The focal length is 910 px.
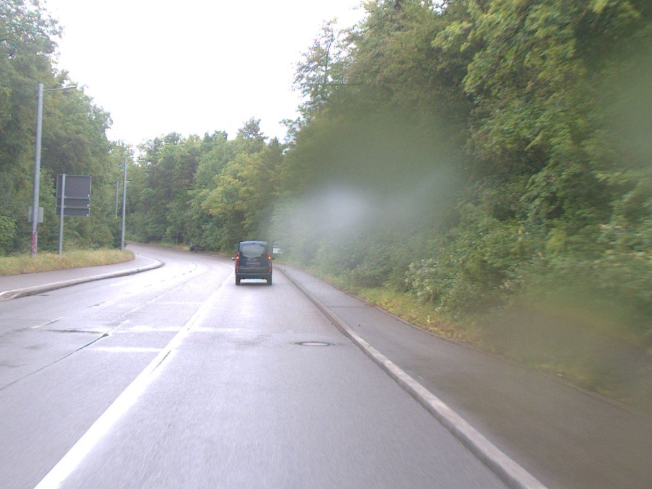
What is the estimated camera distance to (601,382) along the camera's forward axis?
10.3 m

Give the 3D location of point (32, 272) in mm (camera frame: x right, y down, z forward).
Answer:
(-13384, 1240, 40871)

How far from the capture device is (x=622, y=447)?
7084mm

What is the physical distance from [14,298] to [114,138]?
52.1m

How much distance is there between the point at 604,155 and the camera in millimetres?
12596

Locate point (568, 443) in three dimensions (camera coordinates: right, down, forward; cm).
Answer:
(190, 148, 724)

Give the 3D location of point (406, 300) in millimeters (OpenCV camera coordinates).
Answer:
(2102, 1410, 24056)

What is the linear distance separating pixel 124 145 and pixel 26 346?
65.1 m

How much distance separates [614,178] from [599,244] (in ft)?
2.89

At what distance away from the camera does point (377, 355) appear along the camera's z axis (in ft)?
43.5

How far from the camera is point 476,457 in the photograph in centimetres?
698

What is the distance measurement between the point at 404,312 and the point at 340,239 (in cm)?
2299

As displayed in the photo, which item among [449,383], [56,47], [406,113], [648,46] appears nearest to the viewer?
[449,383]

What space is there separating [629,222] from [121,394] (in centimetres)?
674

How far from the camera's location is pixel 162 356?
533 inches

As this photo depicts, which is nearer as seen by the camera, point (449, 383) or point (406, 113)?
point (449, 383)

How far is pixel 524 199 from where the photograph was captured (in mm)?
17416

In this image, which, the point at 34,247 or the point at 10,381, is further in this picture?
the point at 34,247

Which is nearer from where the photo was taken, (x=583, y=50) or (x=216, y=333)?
(x=583, y=50)

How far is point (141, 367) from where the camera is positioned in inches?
484

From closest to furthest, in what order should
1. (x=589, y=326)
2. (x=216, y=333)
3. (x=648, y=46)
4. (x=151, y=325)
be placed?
(x=589, y=326) → (x=648, y=46) → (x=216, y=333) → (x=151, y=325)

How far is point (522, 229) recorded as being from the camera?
18326 mm

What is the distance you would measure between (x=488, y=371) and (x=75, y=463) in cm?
634
